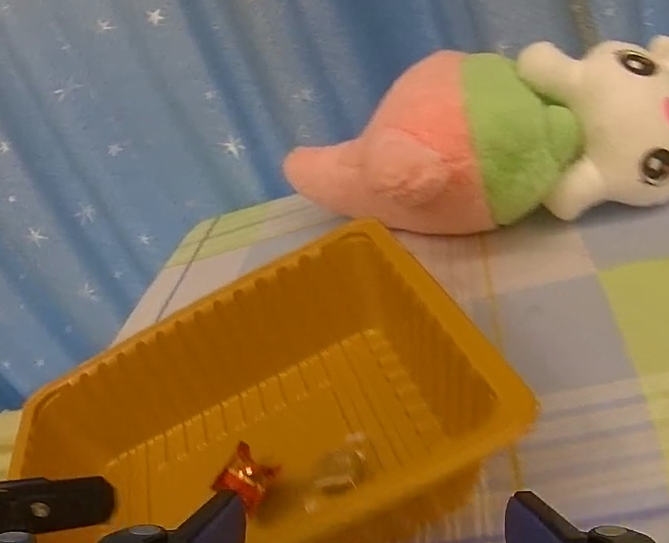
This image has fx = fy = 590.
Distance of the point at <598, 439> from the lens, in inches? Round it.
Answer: approximately 10 inches
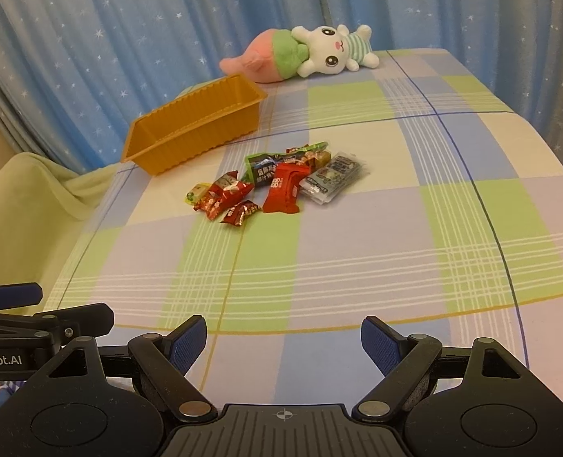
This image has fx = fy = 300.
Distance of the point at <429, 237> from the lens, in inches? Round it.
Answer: approximately 12 inches
